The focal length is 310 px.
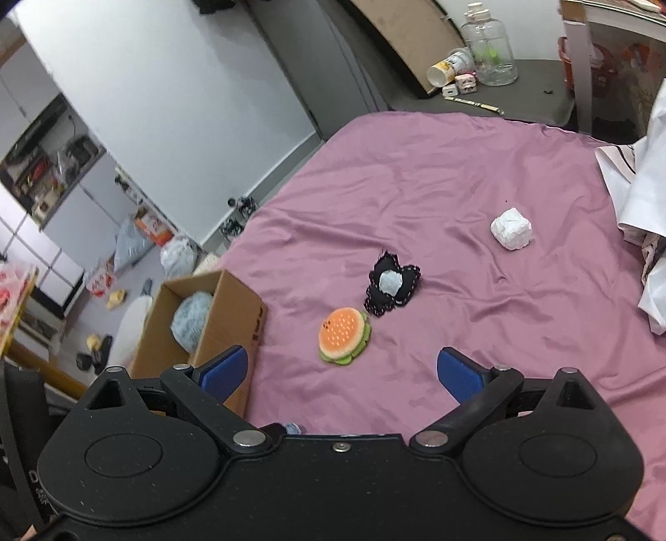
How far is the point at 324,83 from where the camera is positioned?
130.7 cm

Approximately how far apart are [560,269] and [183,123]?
4.809 feet

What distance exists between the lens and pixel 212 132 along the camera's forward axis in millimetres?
1270

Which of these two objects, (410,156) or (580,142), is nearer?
(580,142)

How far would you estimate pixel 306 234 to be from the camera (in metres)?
0.47

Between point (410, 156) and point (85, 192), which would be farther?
point (85, 192)

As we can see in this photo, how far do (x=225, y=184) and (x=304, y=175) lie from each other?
1.00m

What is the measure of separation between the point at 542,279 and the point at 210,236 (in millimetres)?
1447

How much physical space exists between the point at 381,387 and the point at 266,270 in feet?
0.89

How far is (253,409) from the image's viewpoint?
1.129ft

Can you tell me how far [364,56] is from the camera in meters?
0.63

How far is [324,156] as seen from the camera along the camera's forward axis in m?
0.60

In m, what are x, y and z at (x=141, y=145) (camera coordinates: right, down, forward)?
(-0.875, -0.568, 1.071)

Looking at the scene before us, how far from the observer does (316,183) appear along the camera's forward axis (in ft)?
1.80

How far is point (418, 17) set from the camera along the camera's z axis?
65.2 centimetres

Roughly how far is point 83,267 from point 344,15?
8.328ft

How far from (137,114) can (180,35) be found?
412 millimetres

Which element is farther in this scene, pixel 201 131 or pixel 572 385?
pixel 201 131

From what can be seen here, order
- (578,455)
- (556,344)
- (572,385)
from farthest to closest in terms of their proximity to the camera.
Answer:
(556,344) > (572,385) > (578,455)

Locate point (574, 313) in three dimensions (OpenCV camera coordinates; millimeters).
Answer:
(219, 36, 231)

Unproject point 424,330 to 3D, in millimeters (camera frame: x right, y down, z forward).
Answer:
(84, 56, 302)

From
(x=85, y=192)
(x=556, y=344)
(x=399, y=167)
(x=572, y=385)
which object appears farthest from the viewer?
(x=85, y=192)

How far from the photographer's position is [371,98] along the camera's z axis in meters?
1.22
